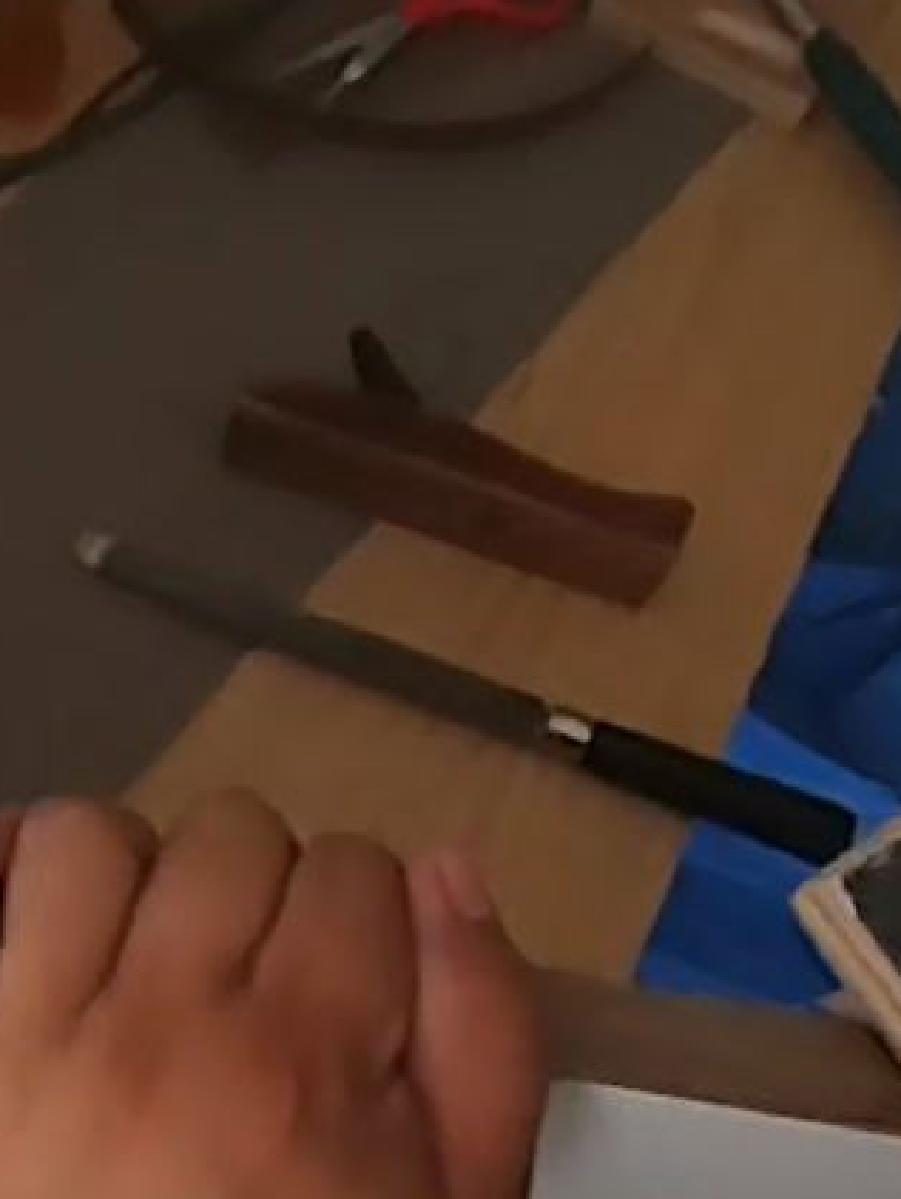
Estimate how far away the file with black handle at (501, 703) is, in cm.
81.9
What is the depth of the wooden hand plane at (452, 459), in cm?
85.1
